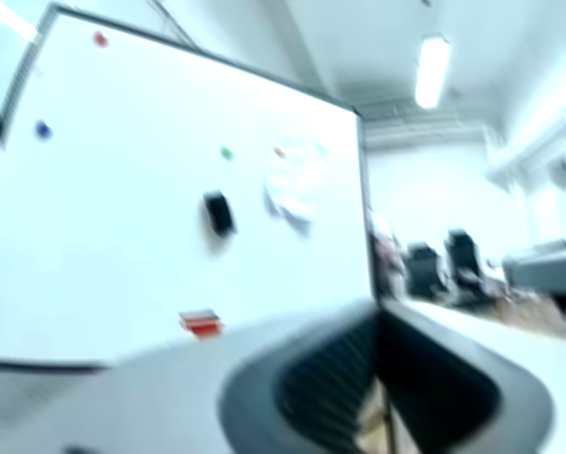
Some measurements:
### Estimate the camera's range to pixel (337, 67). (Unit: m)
3.12

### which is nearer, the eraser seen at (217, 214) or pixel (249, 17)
eraser seen at (217, 214)

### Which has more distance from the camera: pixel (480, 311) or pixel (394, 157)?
pixel (394, 157)

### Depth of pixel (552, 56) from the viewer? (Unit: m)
1.58

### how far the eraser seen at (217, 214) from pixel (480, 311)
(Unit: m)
3.10

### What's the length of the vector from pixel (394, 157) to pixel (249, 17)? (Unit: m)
2.51

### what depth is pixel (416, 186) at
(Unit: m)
3.35

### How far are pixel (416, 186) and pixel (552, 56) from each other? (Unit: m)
2.32

